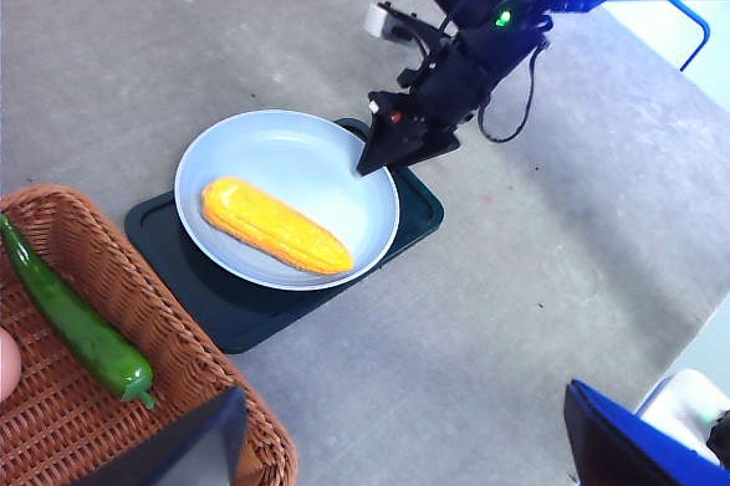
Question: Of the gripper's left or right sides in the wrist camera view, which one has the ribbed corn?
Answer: Left

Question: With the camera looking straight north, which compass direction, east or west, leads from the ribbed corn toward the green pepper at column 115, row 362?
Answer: West

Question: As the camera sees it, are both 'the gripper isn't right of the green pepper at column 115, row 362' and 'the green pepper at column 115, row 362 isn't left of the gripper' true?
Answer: No

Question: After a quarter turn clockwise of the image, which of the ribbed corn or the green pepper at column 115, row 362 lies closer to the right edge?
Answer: The ribbed corn

